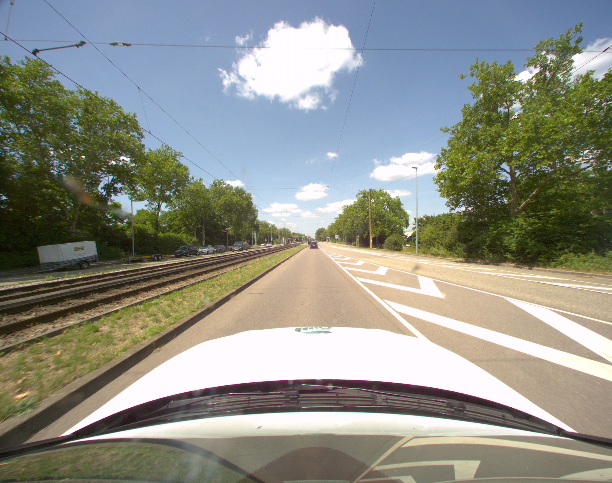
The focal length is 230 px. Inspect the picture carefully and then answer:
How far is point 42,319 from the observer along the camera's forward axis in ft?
14.8

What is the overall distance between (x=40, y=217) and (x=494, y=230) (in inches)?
1370

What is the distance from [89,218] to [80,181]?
5.37 m

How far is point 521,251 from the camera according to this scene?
14464 millimetres

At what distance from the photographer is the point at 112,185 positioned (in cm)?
2670

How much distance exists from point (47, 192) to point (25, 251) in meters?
5.53

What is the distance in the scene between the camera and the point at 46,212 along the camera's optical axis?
18383 mm

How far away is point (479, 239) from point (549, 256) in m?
4.44

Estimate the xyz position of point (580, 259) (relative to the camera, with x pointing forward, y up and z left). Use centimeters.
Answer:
(1176, -100, -1385)

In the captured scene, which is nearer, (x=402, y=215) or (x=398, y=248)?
(x=398, y=248)

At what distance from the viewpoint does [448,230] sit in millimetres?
23054

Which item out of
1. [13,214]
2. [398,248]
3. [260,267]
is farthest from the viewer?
[398,248]

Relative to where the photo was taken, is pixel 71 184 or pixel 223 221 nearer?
pixel 71 184

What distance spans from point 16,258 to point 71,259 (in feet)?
17.7

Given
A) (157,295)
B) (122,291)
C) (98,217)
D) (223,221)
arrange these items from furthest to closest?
(223,221) → (98,217) → (122,291) → (157,295)

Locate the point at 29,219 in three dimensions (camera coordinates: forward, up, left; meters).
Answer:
(18.34, 1.60, 22.49)

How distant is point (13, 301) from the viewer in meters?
5.72

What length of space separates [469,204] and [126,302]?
21626 mm

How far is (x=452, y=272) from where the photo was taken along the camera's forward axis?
11266 mm

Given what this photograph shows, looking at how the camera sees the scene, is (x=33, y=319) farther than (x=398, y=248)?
No

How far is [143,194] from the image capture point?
32.4 metres

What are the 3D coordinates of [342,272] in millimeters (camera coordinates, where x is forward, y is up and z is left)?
(11236, -1586, -1602)

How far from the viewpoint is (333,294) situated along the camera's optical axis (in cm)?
663
